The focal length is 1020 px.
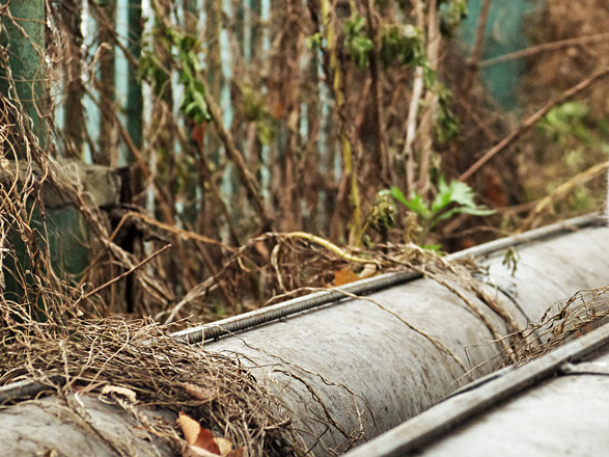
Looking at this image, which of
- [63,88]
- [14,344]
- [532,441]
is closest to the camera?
[532,441]

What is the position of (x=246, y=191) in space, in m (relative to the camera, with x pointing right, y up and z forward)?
(-0.27, 0.17, 4.81)

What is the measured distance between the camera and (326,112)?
5891mm

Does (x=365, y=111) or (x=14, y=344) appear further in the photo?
(x=365, y=111)

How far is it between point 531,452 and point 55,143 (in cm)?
214

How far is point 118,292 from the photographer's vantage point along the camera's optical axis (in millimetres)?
3667

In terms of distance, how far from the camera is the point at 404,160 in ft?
16.3

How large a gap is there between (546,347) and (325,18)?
2.21 metres

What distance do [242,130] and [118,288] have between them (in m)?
1.80

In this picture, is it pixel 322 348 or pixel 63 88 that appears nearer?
pixel 322 348

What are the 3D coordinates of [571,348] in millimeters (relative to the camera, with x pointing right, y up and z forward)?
(579, -261, 2184)

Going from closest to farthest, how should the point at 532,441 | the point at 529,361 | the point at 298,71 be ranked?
the point at 532,441, the point at 529,361, the point at 298,71

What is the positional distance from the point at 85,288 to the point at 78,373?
1.14 metres

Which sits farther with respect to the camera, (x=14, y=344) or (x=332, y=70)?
(x=332, y=70)

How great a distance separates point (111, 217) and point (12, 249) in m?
0.98

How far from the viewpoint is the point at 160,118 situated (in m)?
4.62

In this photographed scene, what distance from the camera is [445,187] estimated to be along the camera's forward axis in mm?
4516

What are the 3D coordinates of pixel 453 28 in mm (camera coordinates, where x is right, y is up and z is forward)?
(776, 1039, 5266)

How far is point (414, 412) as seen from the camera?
2.68m

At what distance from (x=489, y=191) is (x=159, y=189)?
247 cm

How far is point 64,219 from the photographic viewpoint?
3.34 m

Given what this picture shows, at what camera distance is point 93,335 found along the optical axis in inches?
101

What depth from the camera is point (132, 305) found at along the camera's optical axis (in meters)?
3.75
